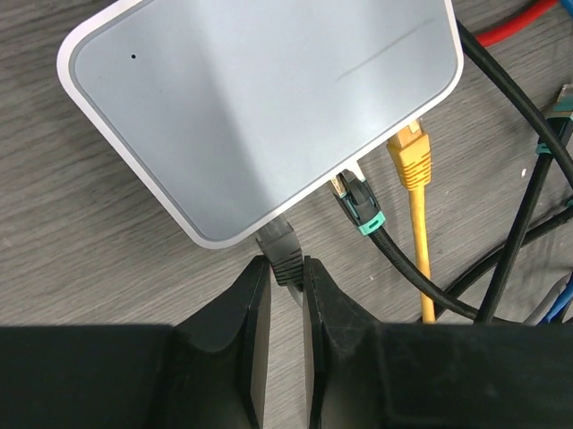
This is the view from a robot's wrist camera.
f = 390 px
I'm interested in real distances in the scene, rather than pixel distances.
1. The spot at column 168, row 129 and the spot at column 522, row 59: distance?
It's about 18.1 centimeters.
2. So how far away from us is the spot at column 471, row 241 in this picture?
About 23.4 centimeters.
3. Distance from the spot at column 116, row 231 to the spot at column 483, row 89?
Roughly 17.7 centimeters in a straight line.
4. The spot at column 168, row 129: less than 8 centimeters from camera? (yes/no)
No
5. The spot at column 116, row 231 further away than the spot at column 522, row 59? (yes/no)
No
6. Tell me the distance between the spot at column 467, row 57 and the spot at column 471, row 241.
Best guess: 11.1 centimeters.
